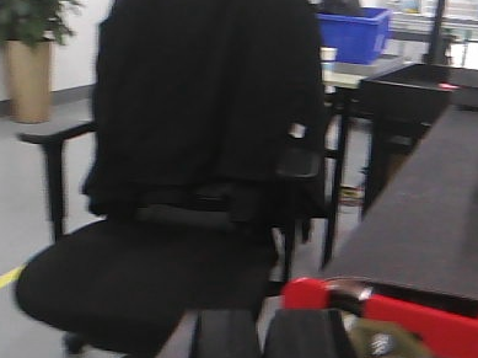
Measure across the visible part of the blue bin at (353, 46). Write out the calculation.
Physical span ≈ 14.8 cm
Edges: (353, 17), (353, 63)
Apparent span = 63 − 17 = 46 px
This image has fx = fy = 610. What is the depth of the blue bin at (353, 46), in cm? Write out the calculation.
Distance = focal length × physical span ÷ apparent span = 610 × 14.8 ÷ 46 = 196.3 cm
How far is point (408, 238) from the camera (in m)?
0.63
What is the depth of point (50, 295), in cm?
113.0
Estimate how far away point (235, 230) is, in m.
1.44
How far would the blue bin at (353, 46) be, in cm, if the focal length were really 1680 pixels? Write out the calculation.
Distance = focal length × physical span ÷ apparent span = 1680 × 14.8 ÷ 46 = 540.5 cm
